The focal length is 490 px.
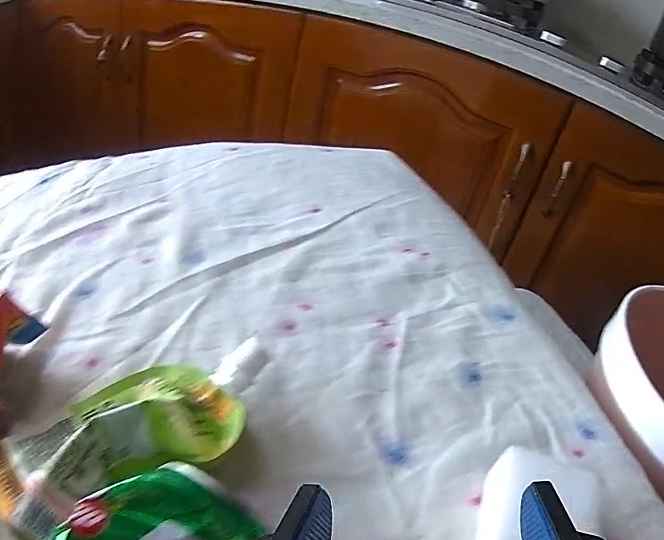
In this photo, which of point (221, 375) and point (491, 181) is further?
point (491, 181)

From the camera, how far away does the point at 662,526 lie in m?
0.191

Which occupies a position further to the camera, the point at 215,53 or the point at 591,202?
the point at 215,53

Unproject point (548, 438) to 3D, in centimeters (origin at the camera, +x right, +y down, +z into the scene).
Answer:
(11.4, 8.8, 23.2)

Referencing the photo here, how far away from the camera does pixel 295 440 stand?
0.217 m

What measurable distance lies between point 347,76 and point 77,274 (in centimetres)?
62.3

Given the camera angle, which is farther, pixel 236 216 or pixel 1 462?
pixel 236 216

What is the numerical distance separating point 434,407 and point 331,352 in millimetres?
63

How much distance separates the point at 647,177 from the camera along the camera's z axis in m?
0.638

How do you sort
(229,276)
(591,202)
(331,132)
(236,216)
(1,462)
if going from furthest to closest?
(331,132) > (591,202) > (236,216) > (229,276) > (1,462)

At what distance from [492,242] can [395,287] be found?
55.9 centimetres

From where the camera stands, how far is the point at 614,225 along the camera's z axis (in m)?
0.703

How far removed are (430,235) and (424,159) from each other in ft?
1.572

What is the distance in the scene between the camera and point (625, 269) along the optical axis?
0.728 m

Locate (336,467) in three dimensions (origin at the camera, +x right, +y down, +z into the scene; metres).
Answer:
(0.001, 0.087, 0.208)

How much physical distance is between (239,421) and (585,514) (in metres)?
0.151

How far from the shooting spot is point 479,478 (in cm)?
20.9

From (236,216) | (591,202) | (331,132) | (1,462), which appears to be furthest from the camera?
(331,132)

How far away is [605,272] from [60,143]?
1.328m

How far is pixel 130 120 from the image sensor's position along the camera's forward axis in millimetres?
1042

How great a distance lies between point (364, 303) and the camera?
0.298 meters

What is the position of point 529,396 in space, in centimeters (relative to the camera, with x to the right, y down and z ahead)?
(11.1, 7.0, 25.6)

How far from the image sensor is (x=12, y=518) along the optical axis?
13.4cm
